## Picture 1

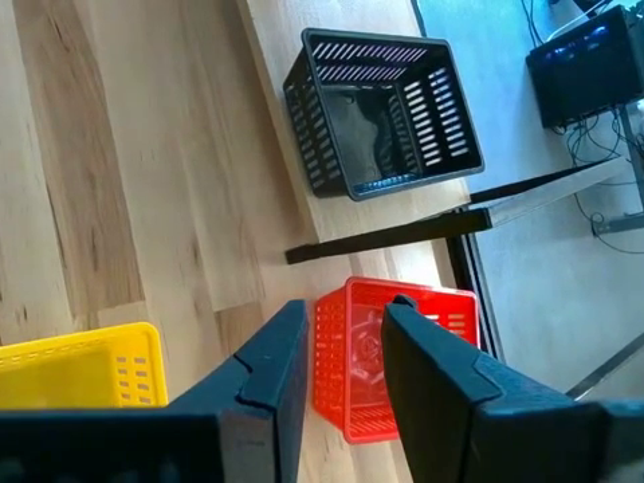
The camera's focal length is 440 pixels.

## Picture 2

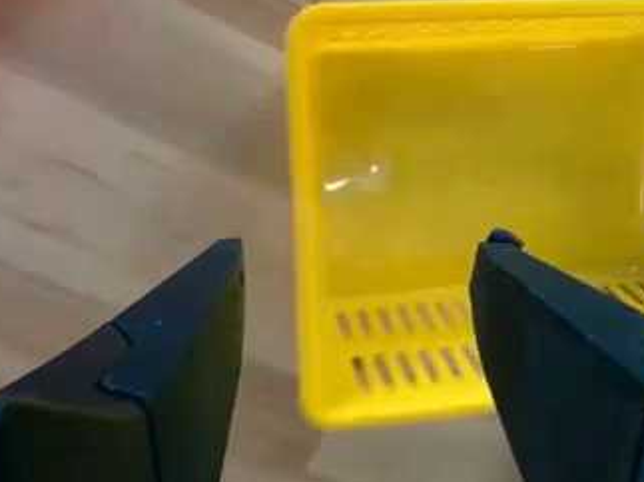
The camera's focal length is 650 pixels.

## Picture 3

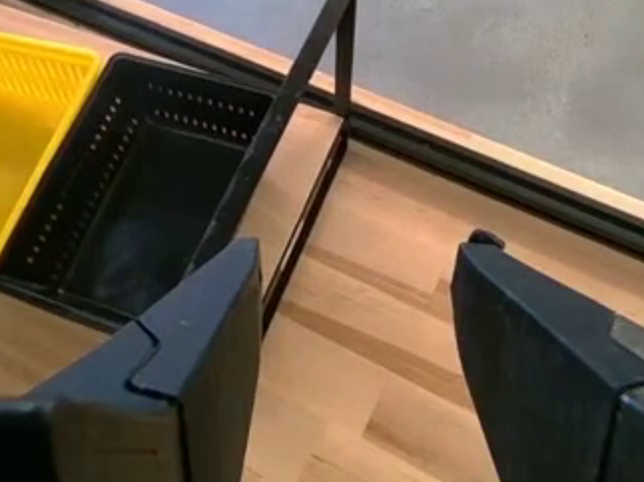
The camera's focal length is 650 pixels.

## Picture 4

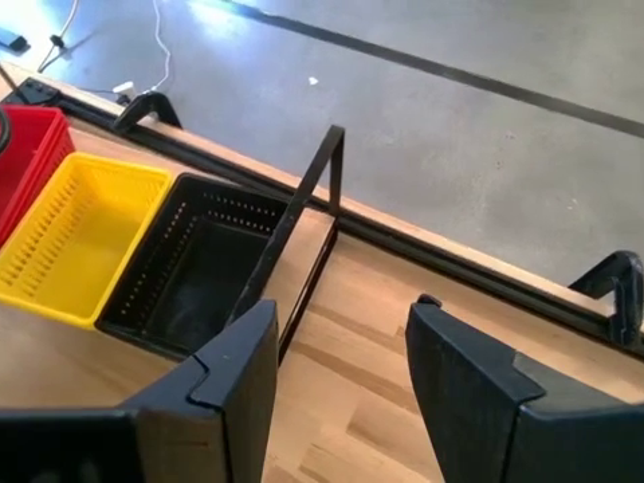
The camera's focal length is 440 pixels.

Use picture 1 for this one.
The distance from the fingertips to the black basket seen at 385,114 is 32.1cm.
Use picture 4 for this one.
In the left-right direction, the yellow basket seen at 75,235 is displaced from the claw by 26.3cm to the left.
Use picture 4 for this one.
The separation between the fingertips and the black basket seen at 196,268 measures 33.6cm.
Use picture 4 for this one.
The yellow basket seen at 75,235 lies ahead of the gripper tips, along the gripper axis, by 35.0cm.
